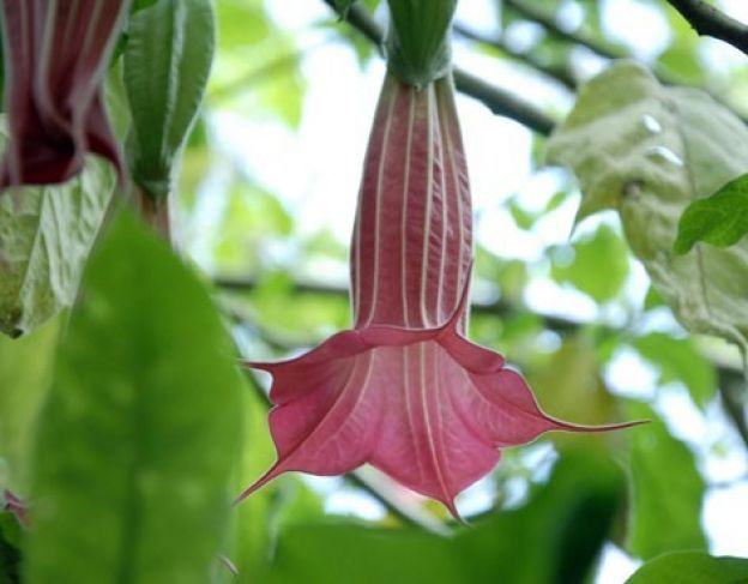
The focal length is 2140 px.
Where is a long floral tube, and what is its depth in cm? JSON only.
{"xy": [405, 327], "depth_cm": 94.4}
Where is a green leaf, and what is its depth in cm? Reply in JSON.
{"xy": [663, 491], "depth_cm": 128.5}
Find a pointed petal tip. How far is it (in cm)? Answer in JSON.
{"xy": [595, 428], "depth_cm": 85.2}
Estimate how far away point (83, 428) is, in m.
0.673
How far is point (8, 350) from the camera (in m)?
1.126
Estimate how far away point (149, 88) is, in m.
0.931
